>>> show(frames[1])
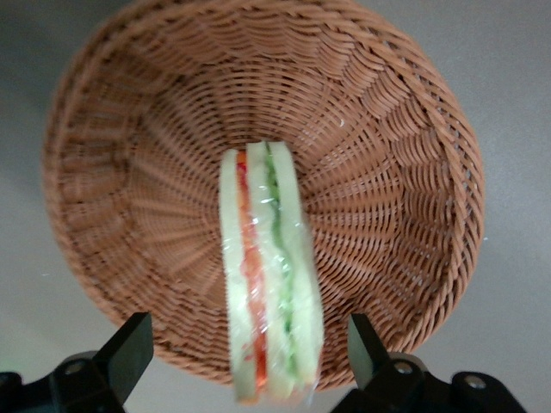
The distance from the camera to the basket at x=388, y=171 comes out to 23.2 cm.
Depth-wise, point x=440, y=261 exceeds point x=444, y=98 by 4.3 cm.
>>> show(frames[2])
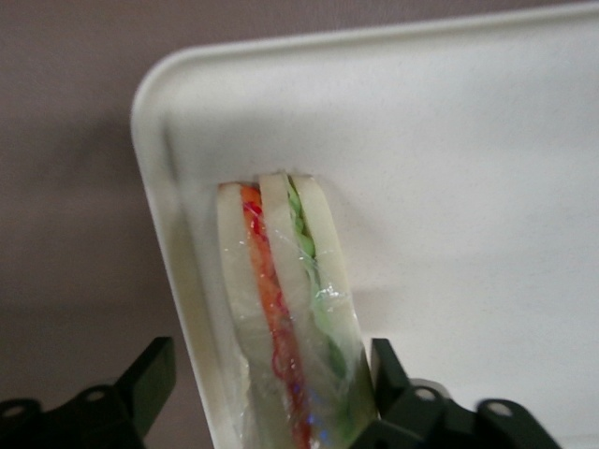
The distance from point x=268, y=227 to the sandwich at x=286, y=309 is 3.4 cm.
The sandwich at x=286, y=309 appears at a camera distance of 13.5 cm.
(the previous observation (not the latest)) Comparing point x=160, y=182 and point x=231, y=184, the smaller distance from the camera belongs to point x=231, y=184.
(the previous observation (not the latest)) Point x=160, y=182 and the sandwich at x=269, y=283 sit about 13.3 cm from each other.
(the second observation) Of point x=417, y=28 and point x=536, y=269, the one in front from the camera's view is point x=417, y=28.
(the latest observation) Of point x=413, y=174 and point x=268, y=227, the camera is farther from point x=413, y=174.
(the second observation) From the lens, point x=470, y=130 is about 16.7 cm away.
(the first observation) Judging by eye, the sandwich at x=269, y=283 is 18.5 cm from the camera.
